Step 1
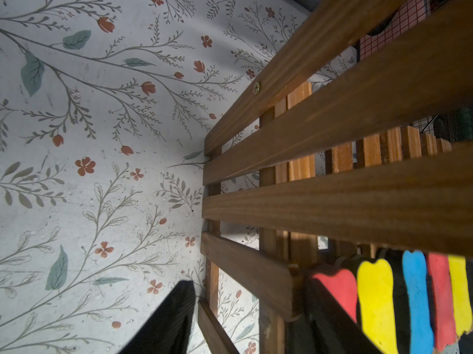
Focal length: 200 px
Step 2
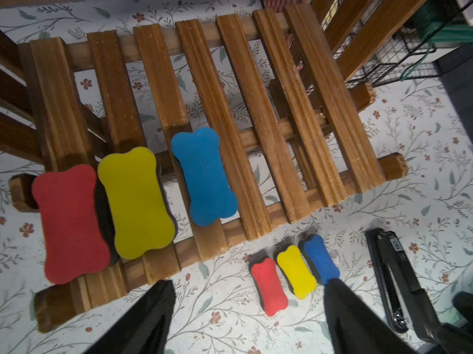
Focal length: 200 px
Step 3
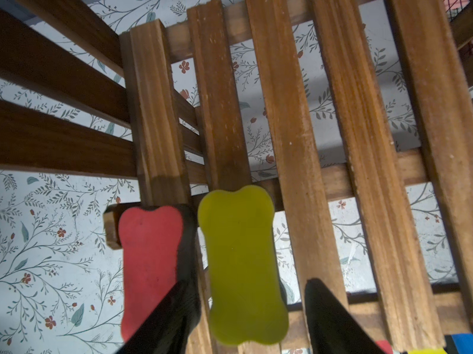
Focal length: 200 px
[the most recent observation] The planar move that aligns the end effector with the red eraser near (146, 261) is 5.2 centimetres to the left and 0.4 centimetres up.
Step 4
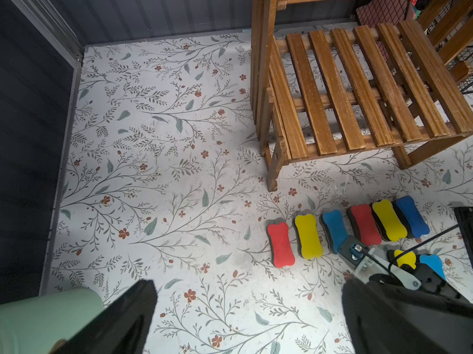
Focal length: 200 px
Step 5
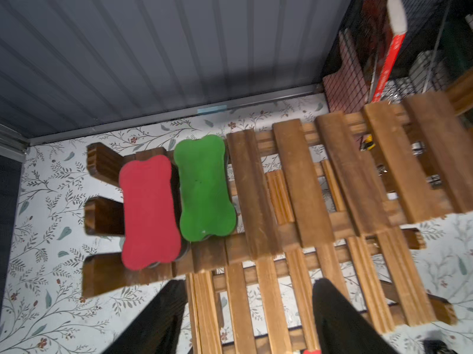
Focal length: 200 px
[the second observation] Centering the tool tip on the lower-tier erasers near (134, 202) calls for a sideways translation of 7.7 centimetres to the left.
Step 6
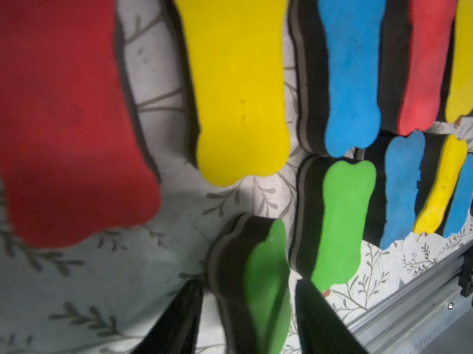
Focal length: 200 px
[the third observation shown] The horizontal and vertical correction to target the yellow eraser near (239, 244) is 0.3 centimetres to the left and 1.6 centimetres up.
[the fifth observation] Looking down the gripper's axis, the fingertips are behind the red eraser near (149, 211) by 4.6 centimetres.
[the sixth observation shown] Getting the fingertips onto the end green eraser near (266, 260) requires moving 0.9 centimetres to the right, 2.1 centimetres up and 0.2 centimetres back.
